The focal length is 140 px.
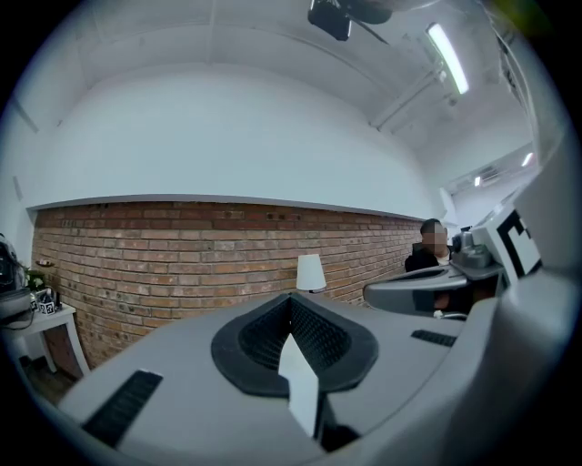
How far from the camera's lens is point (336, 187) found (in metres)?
0.883

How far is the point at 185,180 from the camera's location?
1.754 ft

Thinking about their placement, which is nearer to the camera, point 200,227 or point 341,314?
point 341,314

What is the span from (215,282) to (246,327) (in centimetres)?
70.0

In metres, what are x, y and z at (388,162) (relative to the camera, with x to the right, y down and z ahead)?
(1.198, -0.835, 1.356)

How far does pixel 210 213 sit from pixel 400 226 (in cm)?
193.4

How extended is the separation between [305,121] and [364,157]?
2.129 feet

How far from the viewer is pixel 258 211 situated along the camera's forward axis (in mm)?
795

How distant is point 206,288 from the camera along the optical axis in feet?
1.981

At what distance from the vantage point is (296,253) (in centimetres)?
83.3

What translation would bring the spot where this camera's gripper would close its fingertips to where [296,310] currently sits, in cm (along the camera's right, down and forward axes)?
(-0.3, 0.7, -1.5)

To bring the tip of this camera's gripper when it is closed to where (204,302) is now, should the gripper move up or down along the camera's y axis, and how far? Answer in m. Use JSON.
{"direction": "down", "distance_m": 0.310}

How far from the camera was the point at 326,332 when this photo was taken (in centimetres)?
6.7

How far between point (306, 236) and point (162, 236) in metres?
0.841

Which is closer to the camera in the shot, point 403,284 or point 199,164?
point 403,284

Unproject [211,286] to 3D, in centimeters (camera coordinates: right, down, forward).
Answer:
(-40.0, 28.1, 61.4)

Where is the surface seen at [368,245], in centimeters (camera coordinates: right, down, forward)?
(68.6, 12.5, 110.1)

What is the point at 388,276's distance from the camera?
1142 mm

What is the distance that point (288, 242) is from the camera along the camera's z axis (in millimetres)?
828

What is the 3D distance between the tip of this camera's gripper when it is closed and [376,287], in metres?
0.078

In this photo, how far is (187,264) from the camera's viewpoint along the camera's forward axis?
1.942ft

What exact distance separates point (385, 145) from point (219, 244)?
222.0cm

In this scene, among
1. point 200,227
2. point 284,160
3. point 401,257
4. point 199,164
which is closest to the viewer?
point 199,164

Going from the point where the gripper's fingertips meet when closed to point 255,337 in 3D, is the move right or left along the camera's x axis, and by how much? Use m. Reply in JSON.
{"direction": "left", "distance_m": 0.028}

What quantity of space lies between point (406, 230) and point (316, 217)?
1.418 m

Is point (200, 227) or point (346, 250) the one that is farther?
point (346, 250)

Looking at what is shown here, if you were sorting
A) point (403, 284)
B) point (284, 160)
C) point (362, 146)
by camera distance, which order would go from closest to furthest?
point (403, 284), point (284, 160), point (362, 146)
